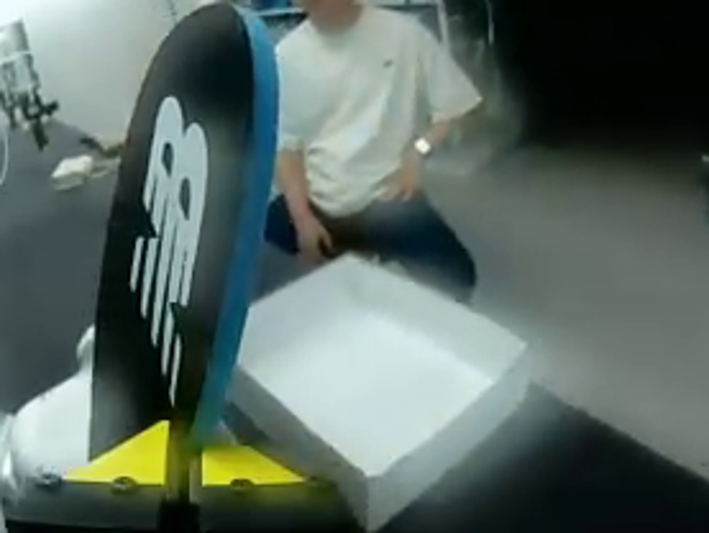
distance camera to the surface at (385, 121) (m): 1.4
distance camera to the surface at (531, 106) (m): 3.8
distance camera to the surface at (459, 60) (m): 3.4
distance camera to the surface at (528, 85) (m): 3.8
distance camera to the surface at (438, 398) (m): 0.7
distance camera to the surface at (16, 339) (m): 0.9
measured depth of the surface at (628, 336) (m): 1.9
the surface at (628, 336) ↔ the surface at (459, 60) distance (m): 2.2
